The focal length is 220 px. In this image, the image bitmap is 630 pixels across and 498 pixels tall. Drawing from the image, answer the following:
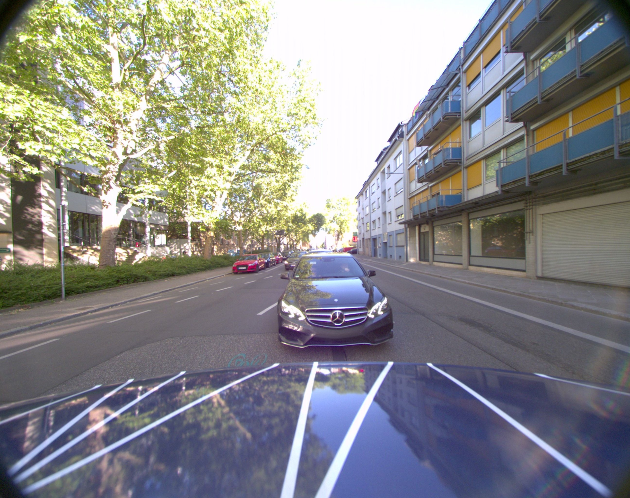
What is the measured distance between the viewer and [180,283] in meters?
12.3

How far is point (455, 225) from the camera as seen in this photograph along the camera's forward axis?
50.1ft

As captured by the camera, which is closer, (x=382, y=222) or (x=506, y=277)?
(x=506, y=277)

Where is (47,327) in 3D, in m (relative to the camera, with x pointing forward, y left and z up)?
(5.50, 6.69, -1.88)

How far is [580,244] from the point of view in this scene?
7.41m

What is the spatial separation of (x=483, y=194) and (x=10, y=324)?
18324mm

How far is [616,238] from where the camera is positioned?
649cm

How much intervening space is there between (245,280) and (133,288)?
5.21 meters

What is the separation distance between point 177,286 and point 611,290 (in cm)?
1657

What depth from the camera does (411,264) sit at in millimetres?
19157

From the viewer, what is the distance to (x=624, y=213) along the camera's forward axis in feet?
20.8

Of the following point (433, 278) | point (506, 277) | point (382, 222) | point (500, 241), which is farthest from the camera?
point (382, 222)

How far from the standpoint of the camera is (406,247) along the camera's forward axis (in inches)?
852

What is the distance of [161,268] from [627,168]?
19.2m

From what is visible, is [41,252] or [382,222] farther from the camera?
[382,222]

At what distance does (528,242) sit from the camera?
9084mm

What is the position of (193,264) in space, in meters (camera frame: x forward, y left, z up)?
(16.49, 9.18, -0.96)

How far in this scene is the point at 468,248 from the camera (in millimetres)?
12877

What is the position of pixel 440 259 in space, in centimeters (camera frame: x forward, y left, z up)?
(1594, -897, -58)

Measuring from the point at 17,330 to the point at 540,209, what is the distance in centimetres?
1657

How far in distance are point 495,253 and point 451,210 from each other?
757 centimetres

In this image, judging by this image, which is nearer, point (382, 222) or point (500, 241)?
point (500, 241)

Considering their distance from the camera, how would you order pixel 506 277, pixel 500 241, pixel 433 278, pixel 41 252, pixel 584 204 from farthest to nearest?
pixel 500 241 → pixel 41 252 → pixel 433 278 → pixel 506 277 → pixel 584 204
